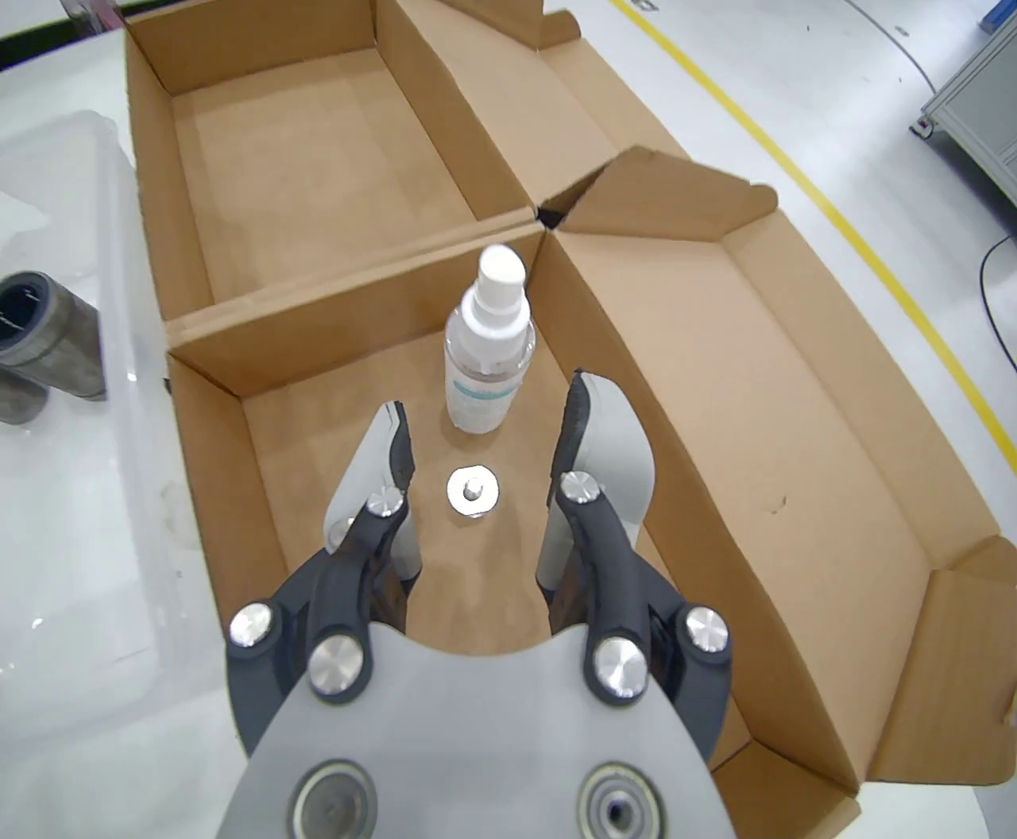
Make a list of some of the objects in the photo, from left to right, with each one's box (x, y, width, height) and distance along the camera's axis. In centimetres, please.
brown cardboard box: [128, 0, 889, 839]; 29.6 cm
round metal part: [229, 602, 44, 46]; 6.8 cm
round metal part: [307, 634, 57, 63]; 5.6 cm
round metal part: [366, 486, 38, 32]; 8.8 cm
white spray bottle: [445, 245, 91, 190]; 14.4 cm
round metal part: [447, 465, 52, 53]; 23.1 cm
round metal part: [561, 471, 40, 33]; 8.9 cm
round metal part: [578, 764, 85, 75]; 4.4 cm
round metal part: [593, 636, 55, 63]; 5.5 cm
round metal part: [686, 606, 43, 47]; 6.7 cm

